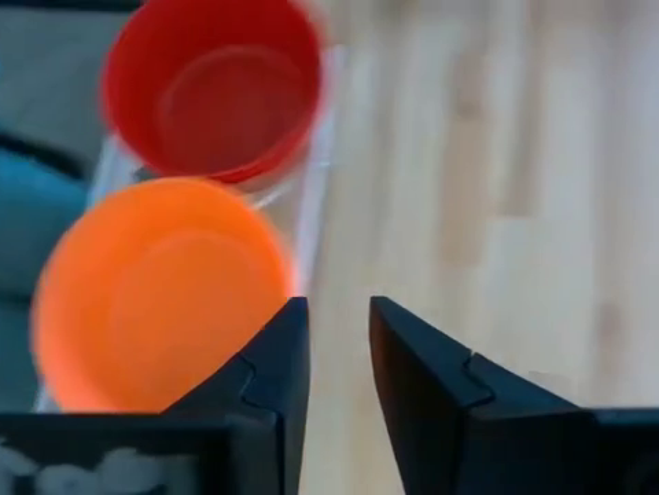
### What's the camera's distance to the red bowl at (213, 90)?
27.7 cm

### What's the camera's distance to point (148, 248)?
23.2 cm

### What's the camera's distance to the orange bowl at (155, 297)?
23.1 cm

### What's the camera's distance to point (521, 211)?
40.0 cm

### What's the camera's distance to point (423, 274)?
39.4 cm

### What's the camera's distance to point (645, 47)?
42.9 cm

